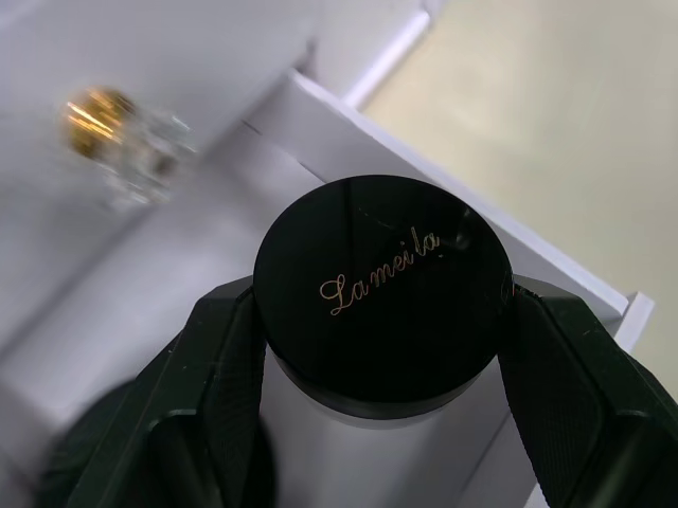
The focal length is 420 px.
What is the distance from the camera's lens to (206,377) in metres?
0.058

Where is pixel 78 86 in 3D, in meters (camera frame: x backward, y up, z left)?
(-0.073, 0.029, 0.046)

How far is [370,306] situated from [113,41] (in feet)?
0.217

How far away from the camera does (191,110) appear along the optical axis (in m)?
0.099

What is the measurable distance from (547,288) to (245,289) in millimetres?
59

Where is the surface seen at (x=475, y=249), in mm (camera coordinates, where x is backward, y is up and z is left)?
(-83, 0, -27)

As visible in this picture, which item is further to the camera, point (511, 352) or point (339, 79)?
point (339, 79)

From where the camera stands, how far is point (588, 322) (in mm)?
68

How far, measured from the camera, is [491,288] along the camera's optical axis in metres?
0.079

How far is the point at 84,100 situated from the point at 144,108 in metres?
0.013

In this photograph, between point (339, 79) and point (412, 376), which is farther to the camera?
point (339, 79)

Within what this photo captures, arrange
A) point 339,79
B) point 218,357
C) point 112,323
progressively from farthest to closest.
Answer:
point 339,79 → point 112,323 → point 218,357

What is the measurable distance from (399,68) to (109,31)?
0.625ft

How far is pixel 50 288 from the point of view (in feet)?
0.301

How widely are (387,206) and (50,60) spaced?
0.064 m

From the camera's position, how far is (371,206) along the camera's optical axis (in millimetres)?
88

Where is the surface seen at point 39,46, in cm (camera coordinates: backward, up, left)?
(-6.4, 3.2, 4.7)

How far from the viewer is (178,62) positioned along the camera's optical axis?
0.088 metres

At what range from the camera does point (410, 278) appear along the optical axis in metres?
0.080

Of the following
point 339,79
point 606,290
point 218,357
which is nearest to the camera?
point 218,357

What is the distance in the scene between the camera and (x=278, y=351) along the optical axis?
74 mm
